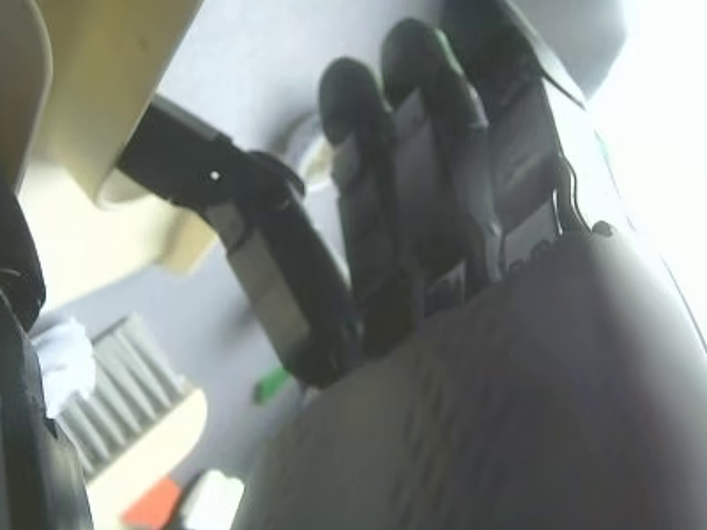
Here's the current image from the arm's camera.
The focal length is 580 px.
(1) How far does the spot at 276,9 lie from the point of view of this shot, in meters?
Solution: 0.229 m
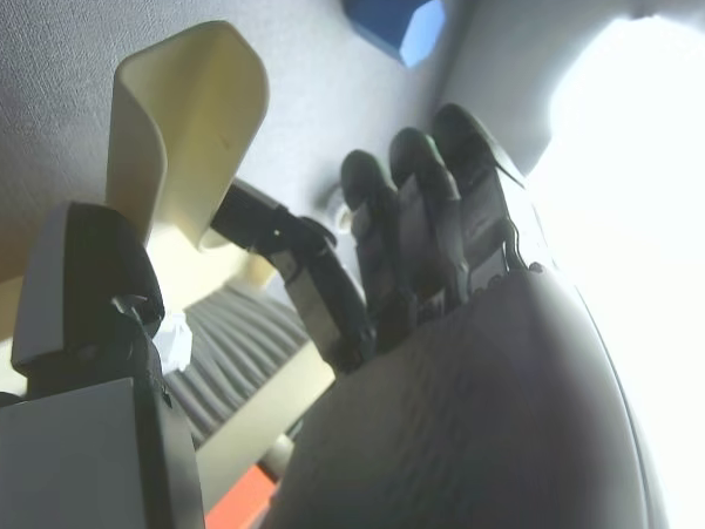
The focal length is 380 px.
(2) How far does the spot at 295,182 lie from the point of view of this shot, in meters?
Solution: 0.258 m
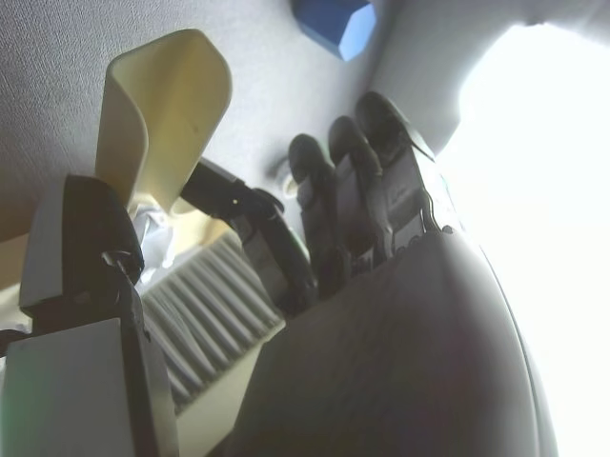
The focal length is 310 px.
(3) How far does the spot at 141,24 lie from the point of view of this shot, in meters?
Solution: 0.124 m
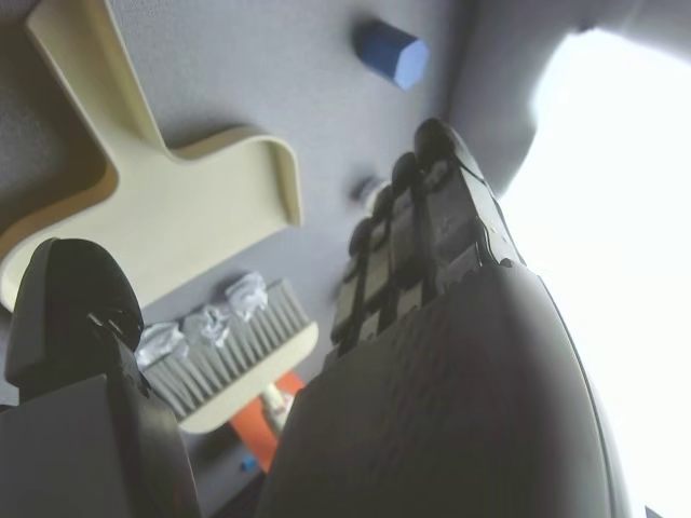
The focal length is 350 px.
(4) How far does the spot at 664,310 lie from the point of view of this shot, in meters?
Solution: 0.341 m
